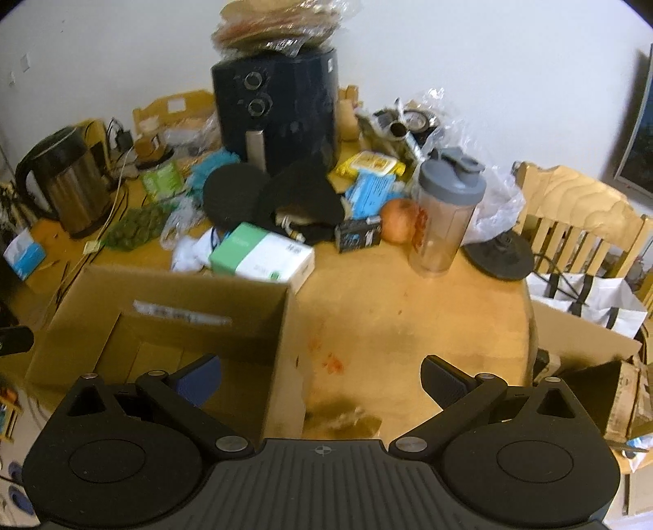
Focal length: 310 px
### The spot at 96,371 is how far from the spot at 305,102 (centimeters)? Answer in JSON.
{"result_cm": 52.6}

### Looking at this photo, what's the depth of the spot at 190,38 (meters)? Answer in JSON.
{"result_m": 0.645}

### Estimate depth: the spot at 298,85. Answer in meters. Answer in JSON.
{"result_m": 0.450}

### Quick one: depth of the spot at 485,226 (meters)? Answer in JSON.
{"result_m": 0.399}

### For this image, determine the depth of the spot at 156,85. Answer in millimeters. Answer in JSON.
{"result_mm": 772}

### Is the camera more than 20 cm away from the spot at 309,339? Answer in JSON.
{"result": true}

